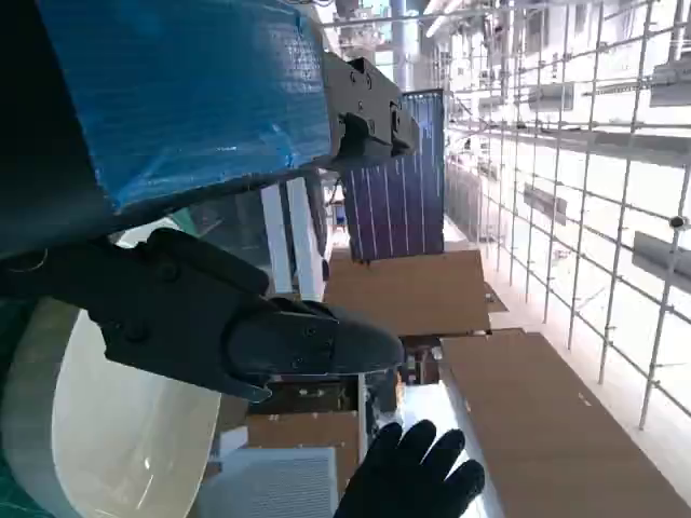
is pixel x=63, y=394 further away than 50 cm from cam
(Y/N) N
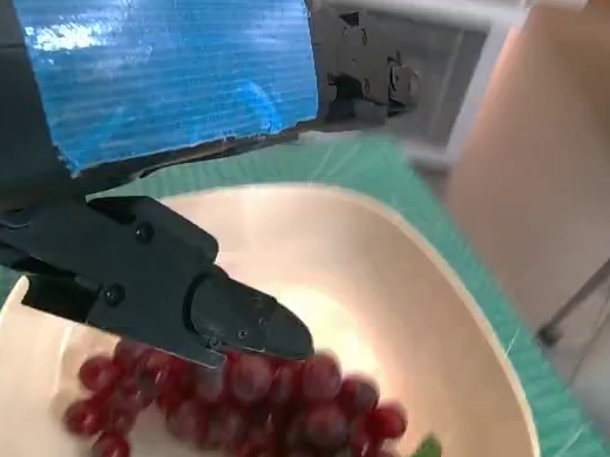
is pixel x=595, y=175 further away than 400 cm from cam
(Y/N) N
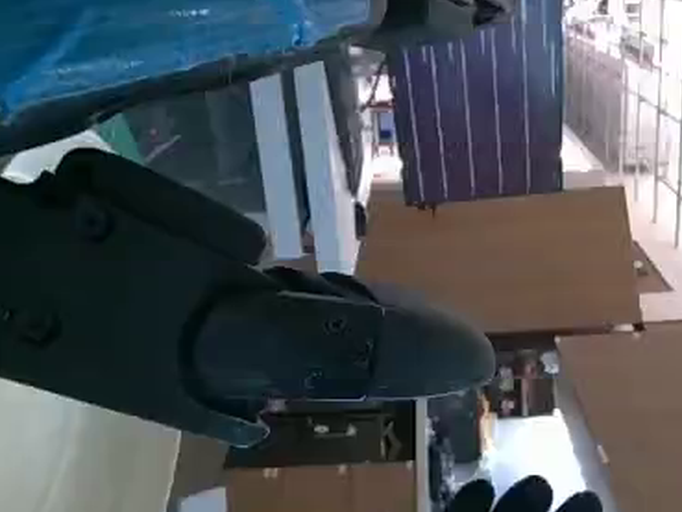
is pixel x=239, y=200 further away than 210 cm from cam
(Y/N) N
